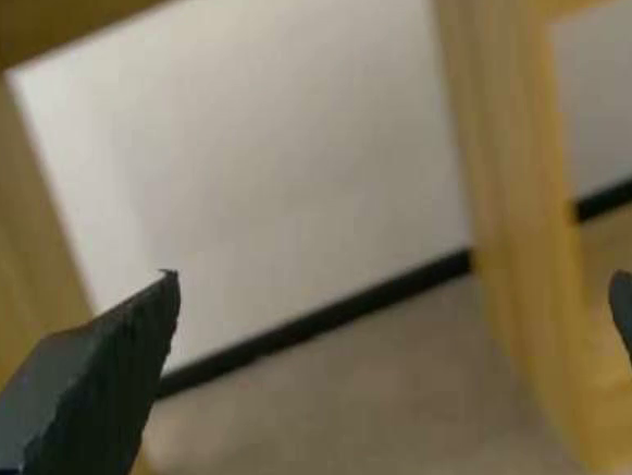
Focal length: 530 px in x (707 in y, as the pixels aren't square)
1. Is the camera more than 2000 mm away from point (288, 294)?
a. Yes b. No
b
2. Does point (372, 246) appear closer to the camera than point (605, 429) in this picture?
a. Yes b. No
b
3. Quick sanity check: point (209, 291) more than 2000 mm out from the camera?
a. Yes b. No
b
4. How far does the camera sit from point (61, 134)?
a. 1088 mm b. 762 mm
a
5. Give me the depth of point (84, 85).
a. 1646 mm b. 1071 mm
b
